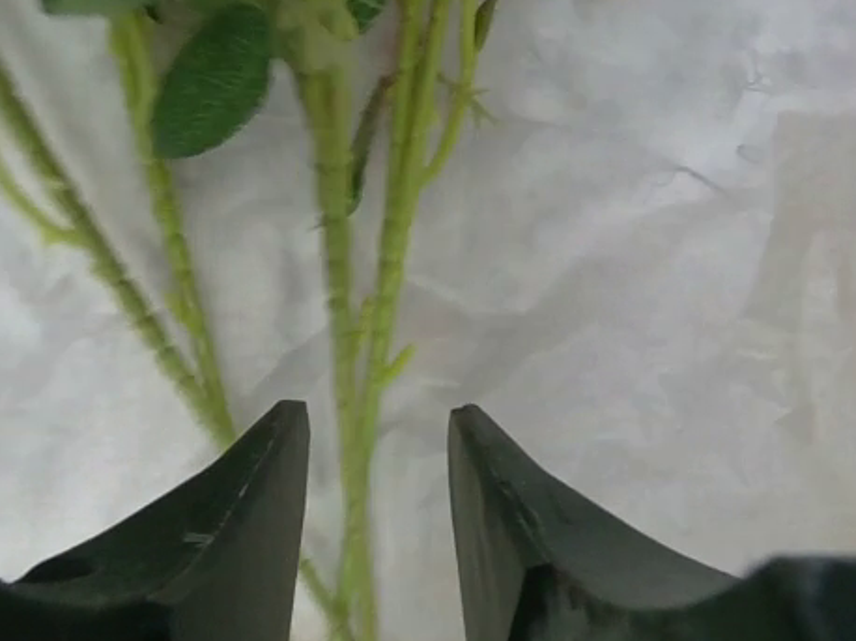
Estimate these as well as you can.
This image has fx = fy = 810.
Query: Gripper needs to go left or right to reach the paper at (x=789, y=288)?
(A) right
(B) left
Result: A
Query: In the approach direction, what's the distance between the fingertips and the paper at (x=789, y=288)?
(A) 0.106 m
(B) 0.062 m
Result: B
